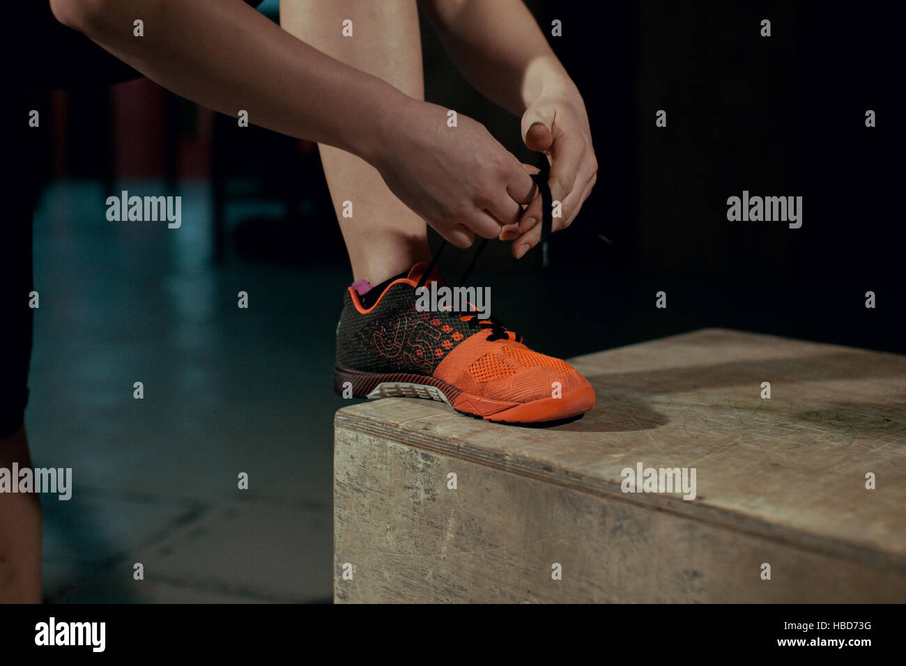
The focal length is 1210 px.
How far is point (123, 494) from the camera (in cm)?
146.5
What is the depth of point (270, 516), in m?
1.422
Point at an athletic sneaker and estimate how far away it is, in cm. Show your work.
Pixel: (447, 357)
Endpoints: (339, 324), (592, 404)
Apparent size = sqrt((592 - 339)^2 + (404 - 324)^2) = 265 px
Actual size ≈ 25.0 cm
Distance from the camera = focal length * actual size / apparent size = 1210 * 25.0 / 265 = 114.2 cm
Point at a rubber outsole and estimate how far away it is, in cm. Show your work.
Pixel: (458, 397)
Endpoints: (334, 380), (591, 407)
Apparent size = sqrt((591 - 334)^2 + (407 - 380)^2) = 258 px
Actual size ≈ 23.8 cm
Distance from the camera = focal length * actual size / apparent size = 1210 * 23.8 / 258 = 111.6 cm
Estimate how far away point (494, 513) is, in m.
1.021
